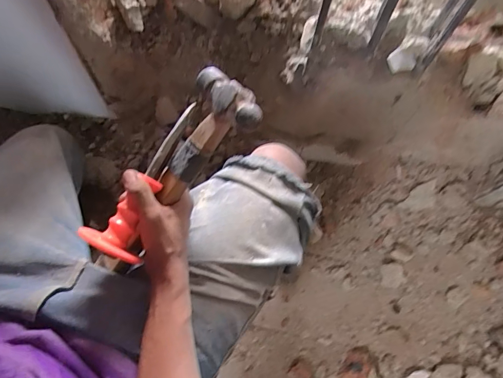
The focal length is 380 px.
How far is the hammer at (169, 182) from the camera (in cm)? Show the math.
Edge pixels: (239, 82), (116, 272)
Actual span parallel to the image plane ≈ 27.0 cm
Span in the image = √((239 - 116)² + (272 - 82)²) = 226 px
Distance from the camera = focal length · actual span / span in the image = 380 · 27.0 / 226 = 45.4 cm
